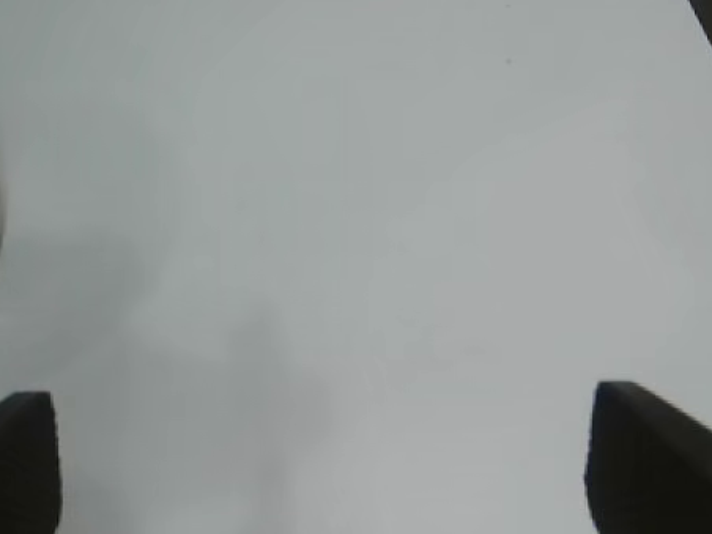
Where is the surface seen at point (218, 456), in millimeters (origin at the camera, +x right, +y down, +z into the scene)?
(-62, 84, 361)

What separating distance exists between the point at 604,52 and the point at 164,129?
27.2 cm

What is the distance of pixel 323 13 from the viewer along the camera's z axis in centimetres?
54.7

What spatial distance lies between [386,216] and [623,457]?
1.078 ft

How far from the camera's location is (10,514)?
0.10 m

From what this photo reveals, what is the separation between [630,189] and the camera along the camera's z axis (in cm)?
43.3

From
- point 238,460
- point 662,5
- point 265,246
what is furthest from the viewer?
point 662,5

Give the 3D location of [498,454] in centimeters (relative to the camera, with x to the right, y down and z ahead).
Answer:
(6.0, 8.0, 35.3)

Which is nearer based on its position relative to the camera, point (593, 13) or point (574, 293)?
point (574, 293)

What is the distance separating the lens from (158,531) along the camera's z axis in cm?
34.3

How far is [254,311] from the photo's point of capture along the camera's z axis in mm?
407

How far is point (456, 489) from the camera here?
345 mm

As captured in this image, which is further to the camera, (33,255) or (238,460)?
(33,255)

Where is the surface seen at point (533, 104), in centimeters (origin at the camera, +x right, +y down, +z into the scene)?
(10.3, -9.5, 47.6)

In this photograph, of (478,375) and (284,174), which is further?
(284,174)

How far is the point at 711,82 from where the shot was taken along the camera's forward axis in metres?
0.47

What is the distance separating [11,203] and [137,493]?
0.681ft

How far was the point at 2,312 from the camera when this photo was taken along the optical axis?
0.42 m

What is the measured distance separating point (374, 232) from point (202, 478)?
0.15 meters

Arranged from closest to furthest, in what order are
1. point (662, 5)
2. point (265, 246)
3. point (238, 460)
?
point (238, 460) < point (265, 246) < point (662, 5)

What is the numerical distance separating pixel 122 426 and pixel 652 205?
286mm

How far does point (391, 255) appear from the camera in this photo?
1.381ft

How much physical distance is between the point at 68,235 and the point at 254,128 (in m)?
0.13
